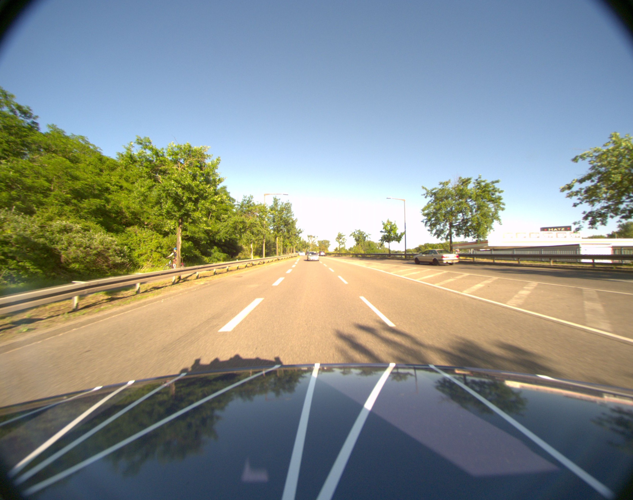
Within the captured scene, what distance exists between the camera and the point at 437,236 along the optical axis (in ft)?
88.8

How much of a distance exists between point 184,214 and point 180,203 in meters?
0.57

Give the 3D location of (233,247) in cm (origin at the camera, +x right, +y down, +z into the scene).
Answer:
(-1457, -85, 3850)

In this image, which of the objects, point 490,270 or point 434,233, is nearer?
point 490,270

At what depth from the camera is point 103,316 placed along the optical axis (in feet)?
18.7

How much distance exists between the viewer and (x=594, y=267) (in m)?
12.2

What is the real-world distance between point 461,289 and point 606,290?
432cm

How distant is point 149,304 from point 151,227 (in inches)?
628

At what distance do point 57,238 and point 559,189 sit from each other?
25332 millimetres

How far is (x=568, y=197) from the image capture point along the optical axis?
11.9 metres

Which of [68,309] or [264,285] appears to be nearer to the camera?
[68,309]

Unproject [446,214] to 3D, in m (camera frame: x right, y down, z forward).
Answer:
(12.82, -3.73, 22.15)

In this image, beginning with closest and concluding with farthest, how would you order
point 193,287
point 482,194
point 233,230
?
point 193,287 < point 482,194 < point 233,230

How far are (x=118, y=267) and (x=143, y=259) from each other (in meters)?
2.83

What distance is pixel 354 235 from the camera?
47.1 meters

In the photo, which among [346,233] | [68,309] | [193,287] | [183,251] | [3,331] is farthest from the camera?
[346,233]

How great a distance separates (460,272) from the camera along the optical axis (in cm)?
1384

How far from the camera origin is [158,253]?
1952 centimetres

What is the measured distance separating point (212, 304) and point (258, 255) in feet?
124

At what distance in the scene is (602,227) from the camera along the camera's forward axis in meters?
13.1

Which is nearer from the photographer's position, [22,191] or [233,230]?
[22,191]

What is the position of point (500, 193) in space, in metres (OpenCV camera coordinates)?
(17.57, -5.67, 21.35)

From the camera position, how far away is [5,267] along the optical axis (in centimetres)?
914
